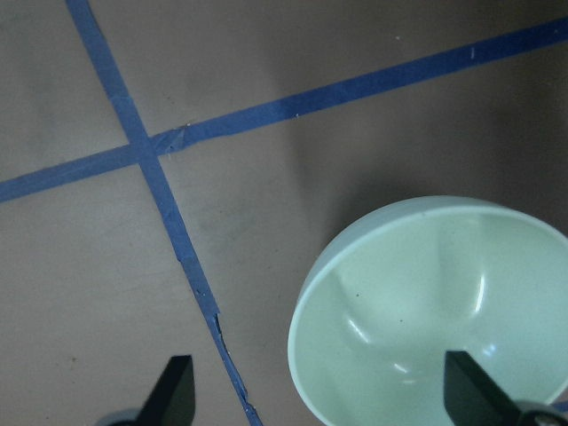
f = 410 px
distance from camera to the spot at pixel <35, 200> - 8.3 inches
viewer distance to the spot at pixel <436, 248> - 8.7 inches
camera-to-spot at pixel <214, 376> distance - 10.3 inches
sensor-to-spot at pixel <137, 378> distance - 10.3 inches
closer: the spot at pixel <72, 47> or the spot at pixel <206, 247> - the spot at pixel <72, 47>
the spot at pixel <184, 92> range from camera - 7.5 inches
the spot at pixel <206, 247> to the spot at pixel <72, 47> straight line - 4.5 inches
